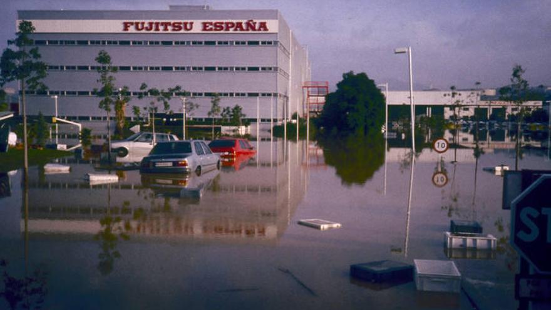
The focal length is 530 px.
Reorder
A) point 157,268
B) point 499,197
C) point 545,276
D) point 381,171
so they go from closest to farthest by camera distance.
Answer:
point 545,276, point 157,268, point 499,197, point 381,171

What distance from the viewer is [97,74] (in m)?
69.7

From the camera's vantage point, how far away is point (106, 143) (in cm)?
2809

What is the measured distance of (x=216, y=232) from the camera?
31.2ft

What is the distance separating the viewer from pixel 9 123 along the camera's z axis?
23672 millimetres

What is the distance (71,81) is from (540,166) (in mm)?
62094

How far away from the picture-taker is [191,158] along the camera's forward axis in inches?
766

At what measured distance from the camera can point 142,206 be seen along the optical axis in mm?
12312

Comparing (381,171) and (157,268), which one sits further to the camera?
(381,171)

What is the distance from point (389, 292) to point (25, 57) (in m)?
19.1

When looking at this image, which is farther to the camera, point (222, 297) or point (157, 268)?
point (157, 268)

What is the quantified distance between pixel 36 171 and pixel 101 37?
2125 inches

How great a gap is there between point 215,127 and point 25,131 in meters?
50.6

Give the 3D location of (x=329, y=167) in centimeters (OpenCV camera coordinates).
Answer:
(239, 55, 2338)

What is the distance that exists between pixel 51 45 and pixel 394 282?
72.2m

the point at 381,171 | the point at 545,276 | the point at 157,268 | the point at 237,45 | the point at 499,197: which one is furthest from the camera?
the point at 237,45

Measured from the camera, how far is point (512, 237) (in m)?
3.04

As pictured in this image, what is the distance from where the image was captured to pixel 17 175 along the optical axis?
18.8 metres

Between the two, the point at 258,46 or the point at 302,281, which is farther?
the point at 258,46

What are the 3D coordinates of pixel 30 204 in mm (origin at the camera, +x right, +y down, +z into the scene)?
(-5758, 1162, 12461)

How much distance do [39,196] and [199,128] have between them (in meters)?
55.4

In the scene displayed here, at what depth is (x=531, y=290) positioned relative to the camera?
9.74 feet

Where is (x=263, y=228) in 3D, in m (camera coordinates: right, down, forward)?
(-0.22, 1.39, 9.98)
